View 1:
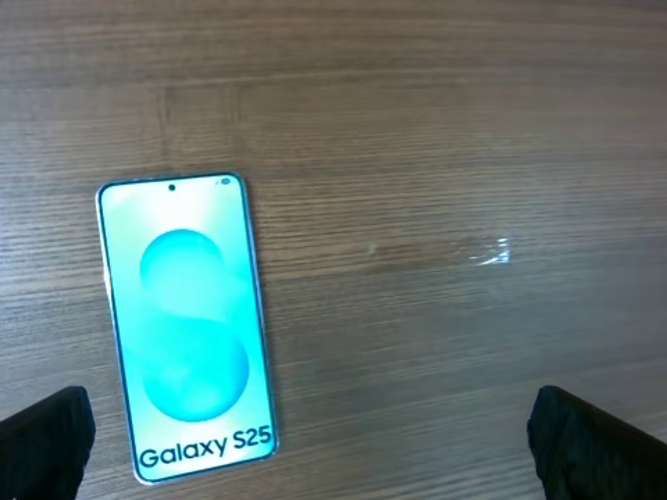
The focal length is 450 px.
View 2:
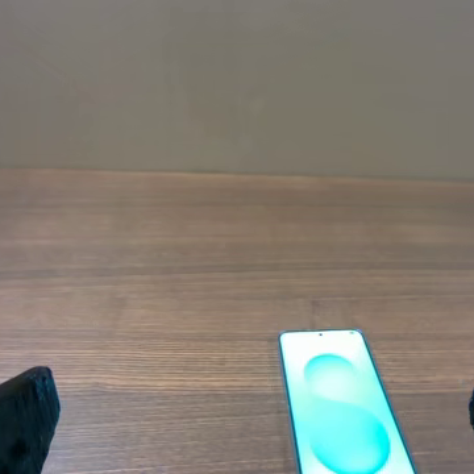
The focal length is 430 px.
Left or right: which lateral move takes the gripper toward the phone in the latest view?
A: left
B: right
B

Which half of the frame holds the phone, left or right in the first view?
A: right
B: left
B

